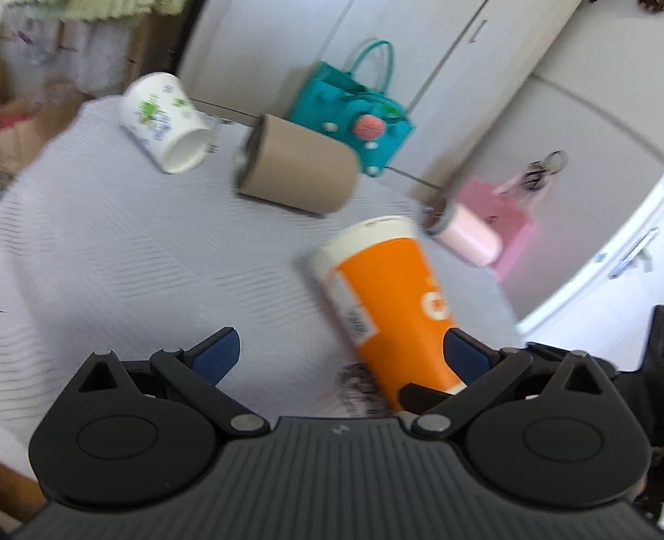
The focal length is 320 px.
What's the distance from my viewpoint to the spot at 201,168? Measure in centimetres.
~27.0 cm

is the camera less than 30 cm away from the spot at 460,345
yep

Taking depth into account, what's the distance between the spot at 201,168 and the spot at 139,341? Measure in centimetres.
~18.1 cm

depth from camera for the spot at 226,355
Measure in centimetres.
~12.4 cm

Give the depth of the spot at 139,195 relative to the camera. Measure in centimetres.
~21.1 cm

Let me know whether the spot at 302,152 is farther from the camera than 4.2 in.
yep

